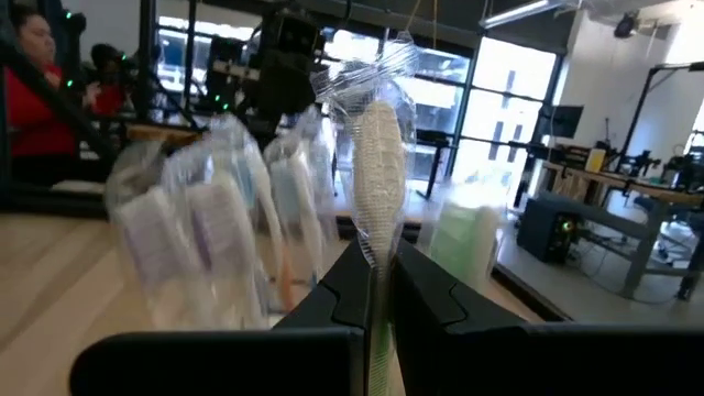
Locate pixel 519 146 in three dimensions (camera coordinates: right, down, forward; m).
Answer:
(2.273, -0.635, 4.783)

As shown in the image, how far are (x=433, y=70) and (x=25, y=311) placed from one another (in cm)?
474.5

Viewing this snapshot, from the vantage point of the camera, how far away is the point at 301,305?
0.066 metres

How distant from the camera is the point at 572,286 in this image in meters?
2.548

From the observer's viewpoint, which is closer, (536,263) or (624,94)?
(536,263)

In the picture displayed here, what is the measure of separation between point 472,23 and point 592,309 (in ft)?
11.784

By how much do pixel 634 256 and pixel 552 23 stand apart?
11.085 ft

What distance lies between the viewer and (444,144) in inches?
177.61

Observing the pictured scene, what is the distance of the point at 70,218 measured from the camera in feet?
1.660

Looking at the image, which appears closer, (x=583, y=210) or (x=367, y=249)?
(x=367, y=249)

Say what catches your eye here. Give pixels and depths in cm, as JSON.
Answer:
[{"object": "wrapped toothbrush", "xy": [377, 165], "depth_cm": 10.3}]

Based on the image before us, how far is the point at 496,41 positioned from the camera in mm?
4544

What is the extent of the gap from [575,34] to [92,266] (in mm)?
5681

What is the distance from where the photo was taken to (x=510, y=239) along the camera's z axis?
339.6 centimetres

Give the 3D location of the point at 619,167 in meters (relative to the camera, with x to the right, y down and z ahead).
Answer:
(2.542, -0.249, 3.342)

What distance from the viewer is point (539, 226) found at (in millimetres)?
3079

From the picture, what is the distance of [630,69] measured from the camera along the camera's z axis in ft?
15.111

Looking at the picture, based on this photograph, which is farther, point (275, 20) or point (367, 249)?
point (275, 20)
